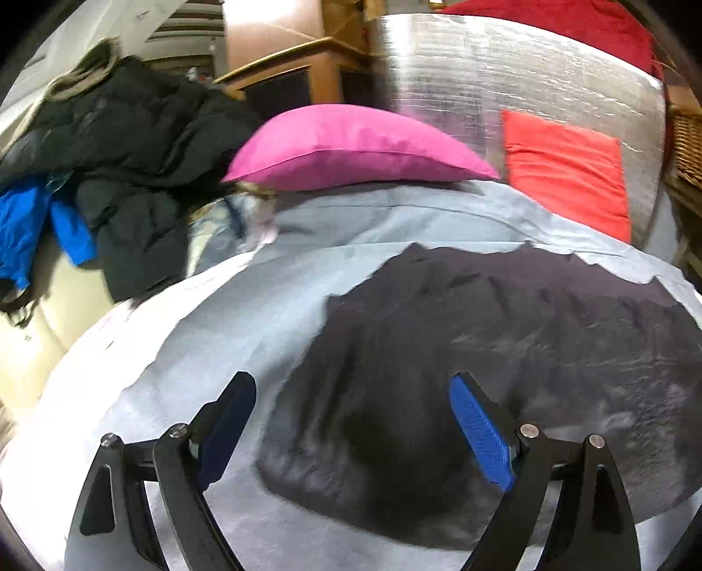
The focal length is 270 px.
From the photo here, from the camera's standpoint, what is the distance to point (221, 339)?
0.842 ft

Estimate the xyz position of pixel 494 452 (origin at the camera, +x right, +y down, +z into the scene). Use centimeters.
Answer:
(4.4, 4.6, 6.4)

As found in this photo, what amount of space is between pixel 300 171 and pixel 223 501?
369 millimetres

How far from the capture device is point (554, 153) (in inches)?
17.64

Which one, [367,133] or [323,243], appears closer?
[367,133]

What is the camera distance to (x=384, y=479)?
0.424ft

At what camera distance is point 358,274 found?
0.31 meters

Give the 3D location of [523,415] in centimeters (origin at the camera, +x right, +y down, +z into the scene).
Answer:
(11.7, 7.7, 14.2)

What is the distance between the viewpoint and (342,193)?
0.39 m

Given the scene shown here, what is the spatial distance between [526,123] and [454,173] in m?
0.46

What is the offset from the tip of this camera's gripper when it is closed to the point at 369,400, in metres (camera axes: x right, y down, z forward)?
(0.013, 0.029, 0.033)

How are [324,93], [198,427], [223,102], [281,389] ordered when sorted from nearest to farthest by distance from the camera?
[198,427], [281,389], [223,102], [324,93]

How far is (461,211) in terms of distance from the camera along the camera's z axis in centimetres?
35.7

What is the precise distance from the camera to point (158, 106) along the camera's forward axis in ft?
0.98

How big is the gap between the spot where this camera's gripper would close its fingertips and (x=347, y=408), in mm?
46

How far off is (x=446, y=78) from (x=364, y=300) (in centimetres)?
78.0

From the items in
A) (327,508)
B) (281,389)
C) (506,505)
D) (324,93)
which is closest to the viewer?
(506,505)

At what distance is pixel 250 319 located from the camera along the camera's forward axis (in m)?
0.28

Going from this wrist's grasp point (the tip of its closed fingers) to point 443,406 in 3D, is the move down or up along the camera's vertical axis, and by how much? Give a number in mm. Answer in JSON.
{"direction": "down", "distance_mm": 31}

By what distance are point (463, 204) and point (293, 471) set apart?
39.3cm

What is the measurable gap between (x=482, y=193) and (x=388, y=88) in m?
0.57

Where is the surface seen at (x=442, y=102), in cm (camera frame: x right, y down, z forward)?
(28.0, -59.5, 61.2)

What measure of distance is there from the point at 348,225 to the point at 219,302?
21.3cm

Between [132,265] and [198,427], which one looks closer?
[198,427]

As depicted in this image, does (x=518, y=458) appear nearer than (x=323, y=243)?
Yes

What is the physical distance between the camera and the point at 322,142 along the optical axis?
30.5 cm

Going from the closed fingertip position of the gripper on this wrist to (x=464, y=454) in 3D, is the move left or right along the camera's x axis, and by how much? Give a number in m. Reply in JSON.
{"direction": "right", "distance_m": 0.068}
